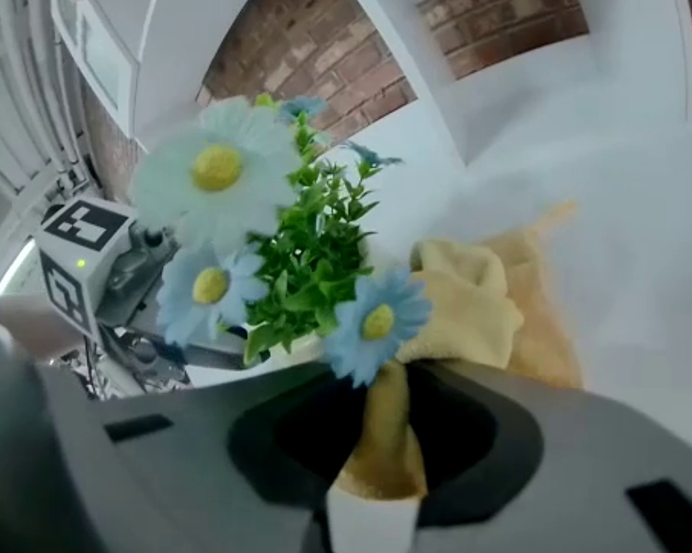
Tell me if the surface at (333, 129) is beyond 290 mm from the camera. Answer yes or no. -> yes
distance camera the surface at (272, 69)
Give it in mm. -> 491 mm
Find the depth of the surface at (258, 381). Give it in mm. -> 78 mm
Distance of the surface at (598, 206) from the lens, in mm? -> 115 mm
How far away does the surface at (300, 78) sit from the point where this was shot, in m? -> 0.490 m
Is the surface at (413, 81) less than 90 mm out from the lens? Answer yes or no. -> no
